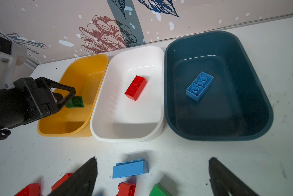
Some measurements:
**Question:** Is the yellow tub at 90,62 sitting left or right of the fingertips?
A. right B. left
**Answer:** B

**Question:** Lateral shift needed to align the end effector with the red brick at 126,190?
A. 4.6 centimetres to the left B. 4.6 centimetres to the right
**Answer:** A

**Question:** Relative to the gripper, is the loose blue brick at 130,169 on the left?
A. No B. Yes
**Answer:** B

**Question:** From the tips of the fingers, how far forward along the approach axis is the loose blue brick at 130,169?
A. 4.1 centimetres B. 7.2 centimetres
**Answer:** B

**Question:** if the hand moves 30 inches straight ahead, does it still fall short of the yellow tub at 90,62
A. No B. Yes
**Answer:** A

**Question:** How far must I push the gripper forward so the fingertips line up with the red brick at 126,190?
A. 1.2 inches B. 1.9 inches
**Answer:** B

